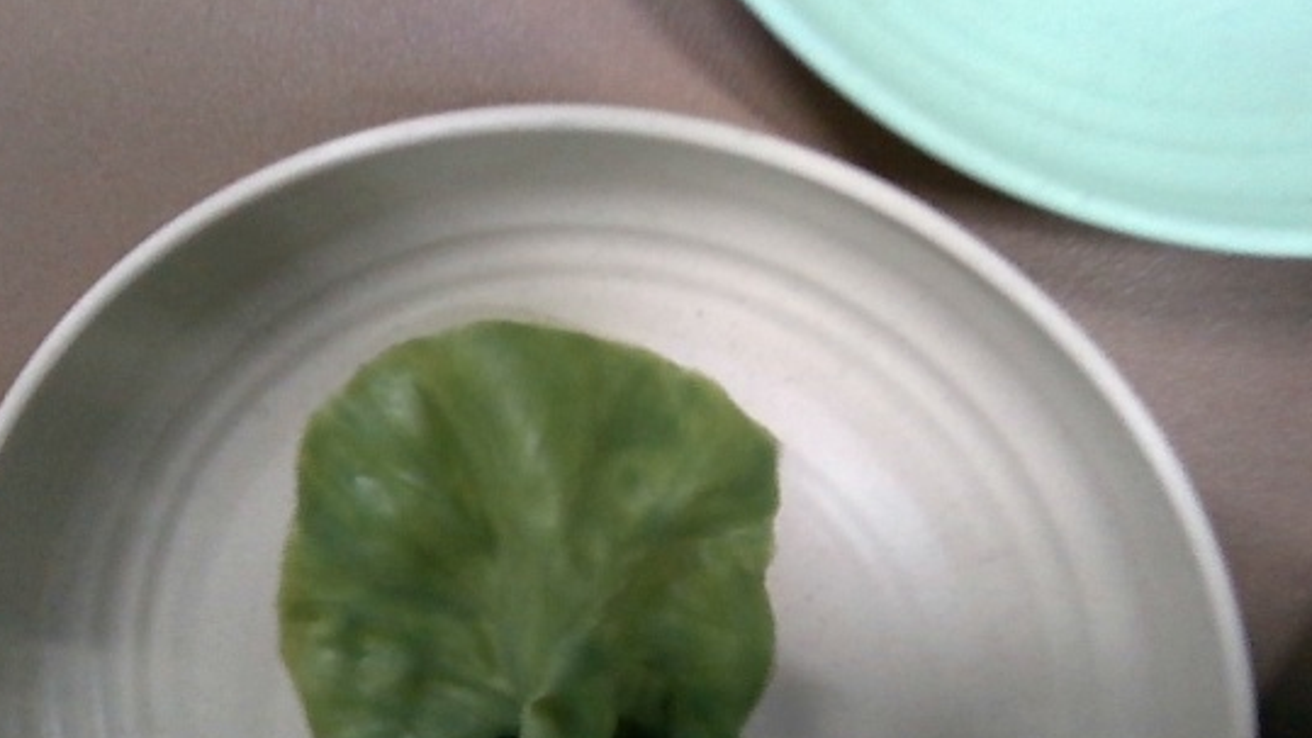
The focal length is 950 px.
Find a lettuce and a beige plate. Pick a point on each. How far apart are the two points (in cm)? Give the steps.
Lettuce: at (531, 580), depth ≈ 12.9 cm
Beige plate: at (994, 605), depth ≈ 14.7 cm
Gap across the image ≈ 7.1 cm
Depth gap = 14.7 − 12.9 = 1.8 cm
Total distance = √(gap across the image² + depth gap²) = √(7.1² + 1.8²) = 7.3 cm
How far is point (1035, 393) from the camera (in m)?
0.134
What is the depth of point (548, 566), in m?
0.128
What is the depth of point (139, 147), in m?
0.152
